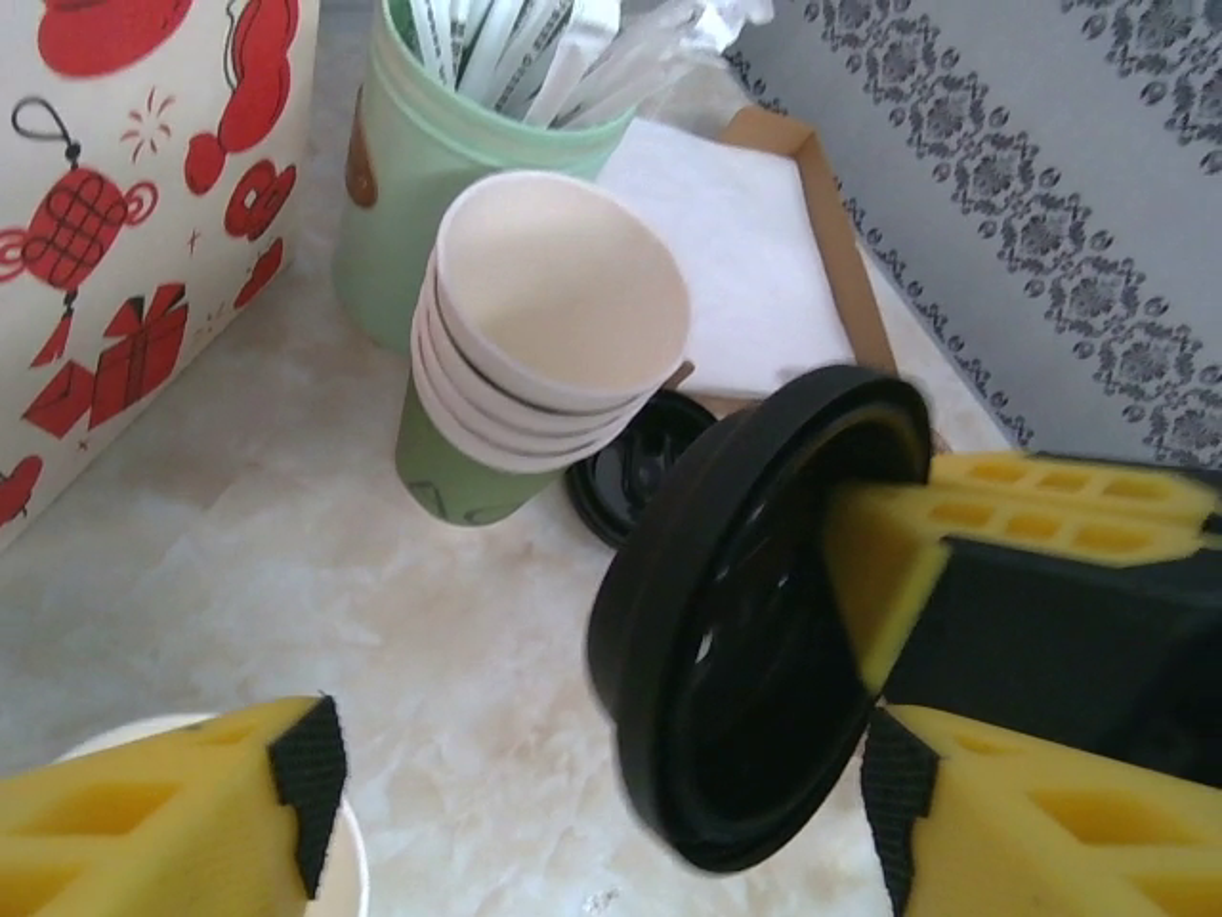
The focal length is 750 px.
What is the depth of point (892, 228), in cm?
65.0
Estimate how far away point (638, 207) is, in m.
0.46
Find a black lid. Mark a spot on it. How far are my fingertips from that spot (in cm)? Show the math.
Where the fingertips would meet: pixel (604, 739), depth ≈ 9.4 cm
Black lid: pixel (736, 698), depth ≈ 15.0 cm
Forward = object depth − fingertip depth = 15.0 − 9.4 = 5.6 cm
Right of the fingertips ≈ 2.7 cm
Down from the fingertips ≈ 1.2 cm
Distance = √(forward² + right² + down²) = √(5.6² + 2.7² + 1.2²) = 6.3 cm
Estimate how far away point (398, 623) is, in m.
0.33
